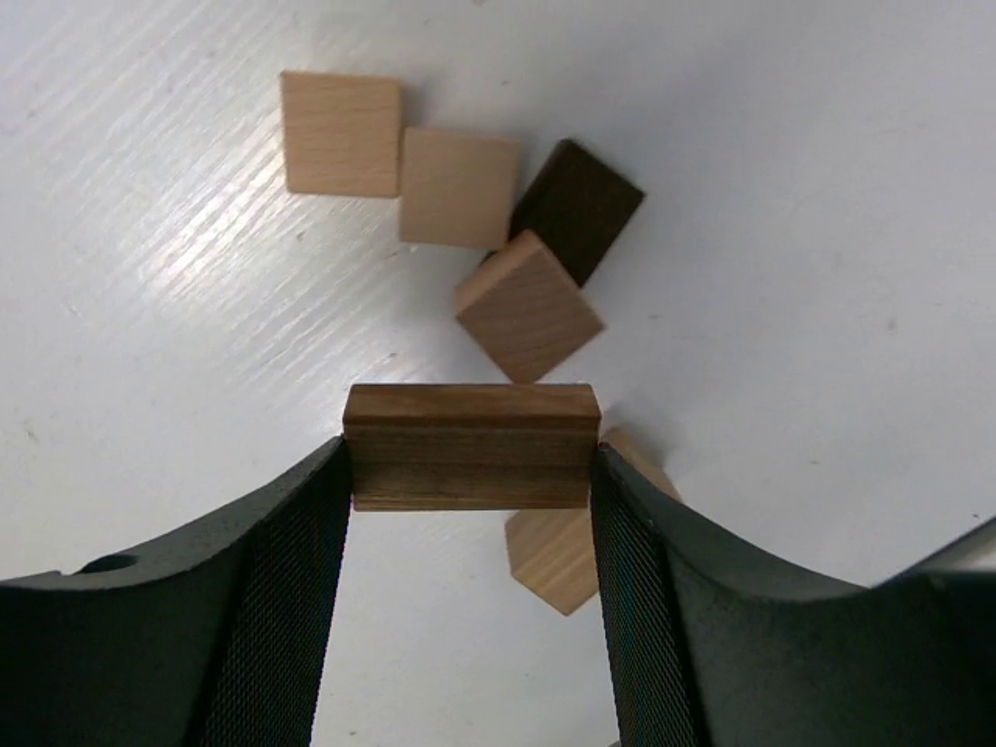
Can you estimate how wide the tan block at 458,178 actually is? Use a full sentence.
The tan block at 458,178 is roughly 3.0cm across.

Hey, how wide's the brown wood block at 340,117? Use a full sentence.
To grasp the brown wood block at 340,117, the gripper must open about 2.9cm.

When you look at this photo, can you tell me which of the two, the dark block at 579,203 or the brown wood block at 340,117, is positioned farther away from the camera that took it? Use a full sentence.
From the camera's viewpoint, the farther of the dark block at 579,203 and the brown wood block at 340,117 is the dark block.

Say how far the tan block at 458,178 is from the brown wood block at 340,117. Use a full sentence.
Between the tan block at 458,178 and the brown wood block at 340,117, the distance is 3.3cm.

